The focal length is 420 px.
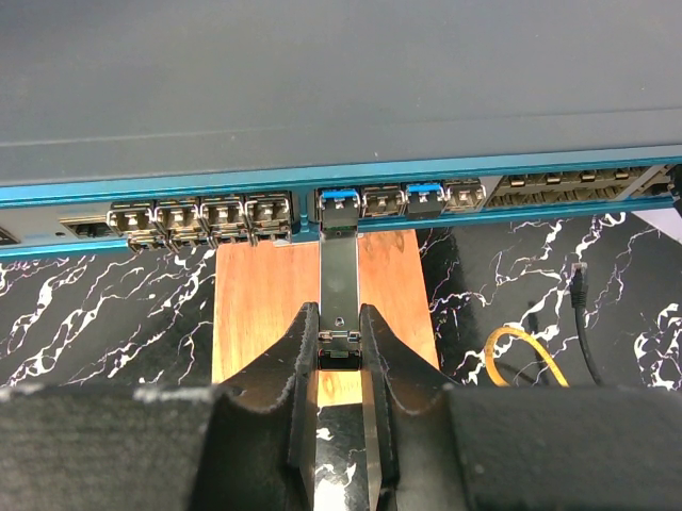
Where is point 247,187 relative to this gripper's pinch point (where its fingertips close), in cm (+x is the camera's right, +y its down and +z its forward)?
(-2.9, -4.2, -1.9)

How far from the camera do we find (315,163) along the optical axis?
5.21 inches

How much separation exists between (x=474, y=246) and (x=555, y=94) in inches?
12.91

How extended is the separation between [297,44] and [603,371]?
42.0 cm

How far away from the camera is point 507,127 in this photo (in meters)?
0.143

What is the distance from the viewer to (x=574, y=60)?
0.160 m

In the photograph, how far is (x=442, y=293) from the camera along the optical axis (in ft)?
1.471

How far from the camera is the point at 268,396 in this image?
72 mm

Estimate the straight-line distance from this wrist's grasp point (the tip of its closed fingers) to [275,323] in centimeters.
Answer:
29.0

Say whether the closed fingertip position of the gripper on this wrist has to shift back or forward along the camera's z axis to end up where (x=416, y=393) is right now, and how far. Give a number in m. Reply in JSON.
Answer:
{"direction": "back", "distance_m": 0.076}

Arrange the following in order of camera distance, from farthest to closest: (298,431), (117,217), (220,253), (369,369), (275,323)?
1. (220,253)
2. (275,323)
3. (117,217)
4. (369,369)
5. (298,431)

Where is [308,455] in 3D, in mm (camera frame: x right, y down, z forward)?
(-8, 41, 88)

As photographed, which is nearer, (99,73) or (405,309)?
(99,73)

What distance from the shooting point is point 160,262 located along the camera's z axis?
47.4cm

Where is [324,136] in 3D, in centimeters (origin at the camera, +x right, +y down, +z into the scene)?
(-0.7, -4.1, 13.7)

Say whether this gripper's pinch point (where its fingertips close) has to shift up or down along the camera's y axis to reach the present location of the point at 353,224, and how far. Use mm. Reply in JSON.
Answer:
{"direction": "up", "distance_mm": 32}

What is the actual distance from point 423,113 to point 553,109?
0.157 ft

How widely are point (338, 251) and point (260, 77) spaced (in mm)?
68

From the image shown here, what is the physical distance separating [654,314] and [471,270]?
0.192 metres

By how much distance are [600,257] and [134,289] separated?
0.519 m

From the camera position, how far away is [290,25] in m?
0.160

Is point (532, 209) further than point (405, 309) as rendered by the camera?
No

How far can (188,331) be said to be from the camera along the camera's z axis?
0.440 metres

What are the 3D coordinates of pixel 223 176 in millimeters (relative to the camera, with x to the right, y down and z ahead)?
(-38, -26, 129)

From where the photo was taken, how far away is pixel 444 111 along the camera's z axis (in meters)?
0.145

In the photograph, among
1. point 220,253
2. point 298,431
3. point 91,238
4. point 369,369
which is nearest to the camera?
point 298,431
